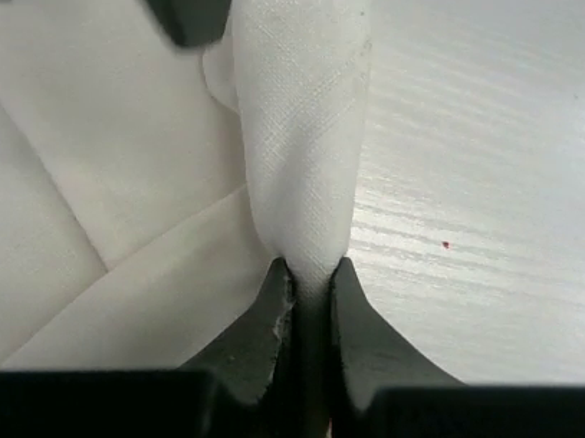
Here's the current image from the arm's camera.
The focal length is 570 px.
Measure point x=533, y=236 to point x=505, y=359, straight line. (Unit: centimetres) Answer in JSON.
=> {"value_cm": 4.0}
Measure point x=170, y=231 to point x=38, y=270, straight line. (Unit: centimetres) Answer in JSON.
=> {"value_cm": 3.4}
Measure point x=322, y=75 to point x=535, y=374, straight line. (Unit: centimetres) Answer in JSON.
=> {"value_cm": 11.1}
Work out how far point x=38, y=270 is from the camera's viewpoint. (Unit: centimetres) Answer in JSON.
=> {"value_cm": 14.7}
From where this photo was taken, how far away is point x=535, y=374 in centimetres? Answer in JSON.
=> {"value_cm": 17.1}
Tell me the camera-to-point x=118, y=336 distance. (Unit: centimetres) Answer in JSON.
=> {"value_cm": 14.9}
